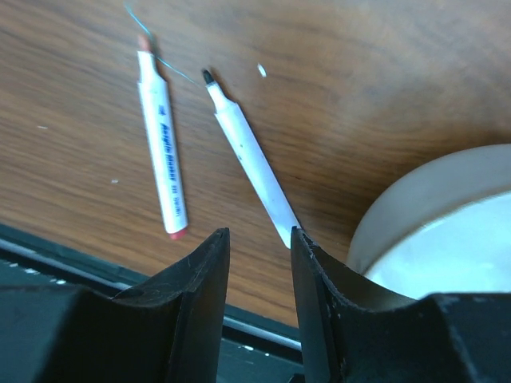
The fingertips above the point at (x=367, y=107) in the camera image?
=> No
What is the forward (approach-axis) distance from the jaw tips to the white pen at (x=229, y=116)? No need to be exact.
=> Approximately 5cm
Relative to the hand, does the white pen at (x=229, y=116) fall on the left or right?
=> Left
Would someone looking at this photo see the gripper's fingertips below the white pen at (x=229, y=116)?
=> Yes
